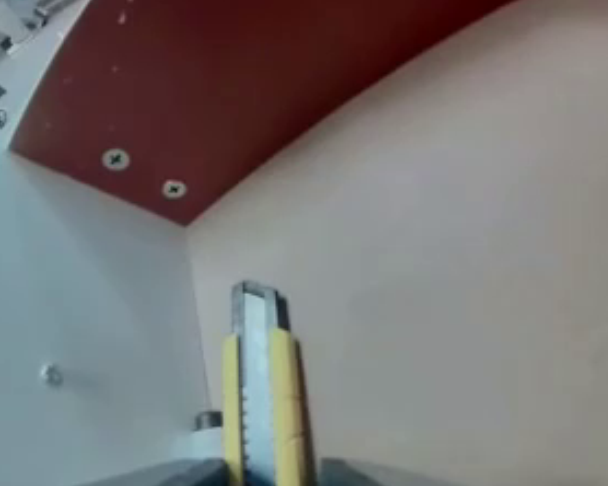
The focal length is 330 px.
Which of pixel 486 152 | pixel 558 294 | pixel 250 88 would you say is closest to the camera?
pixel 558 294

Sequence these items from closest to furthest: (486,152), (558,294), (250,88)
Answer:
(558,294) < (486,152) < (250,88)

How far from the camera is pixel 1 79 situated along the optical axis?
1.881 meters

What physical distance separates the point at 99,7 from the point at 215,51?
1.64 inches

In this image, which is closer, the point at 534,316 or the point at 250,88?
the point at 534,316

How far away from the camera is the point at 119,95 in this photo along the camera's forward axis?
0.360ft

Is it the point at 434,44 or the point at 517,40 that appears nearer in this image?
the point at 517,40

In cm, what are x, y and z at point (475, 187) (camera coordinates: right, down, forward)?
(5.4, -1.8, 10.0)

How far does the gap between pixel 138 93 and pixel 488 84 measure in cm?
12.4

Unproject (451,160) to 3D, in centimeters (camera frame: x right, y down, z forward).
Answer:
(4.9, -2.8, 10.7)

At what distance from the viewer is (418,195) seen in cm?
10.9

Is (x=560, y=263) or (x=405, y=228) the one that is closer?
(x=560, y=263)

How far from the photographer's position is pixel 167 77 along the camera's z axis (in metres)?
0.112

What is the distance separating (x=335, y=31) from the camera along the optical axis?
112 millimetres

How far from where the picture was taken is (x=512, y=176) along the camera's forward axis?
0.094m

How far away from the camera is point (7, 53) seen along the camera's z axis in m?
2.291

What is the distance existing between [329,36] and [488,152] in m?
0.068

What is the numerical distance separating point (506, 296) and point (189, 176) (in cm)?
13.7

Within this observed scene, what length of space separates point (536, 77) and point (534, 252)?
8.2cm

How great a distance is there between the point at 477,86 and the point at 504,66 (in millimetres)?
24

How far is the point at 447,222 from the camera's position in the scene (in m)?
0.101

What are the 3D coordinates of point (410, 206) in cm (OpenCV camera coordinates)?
(3.5, -1.2, 11.0)

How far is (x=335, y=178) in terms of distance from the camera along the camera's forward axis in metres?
0.130
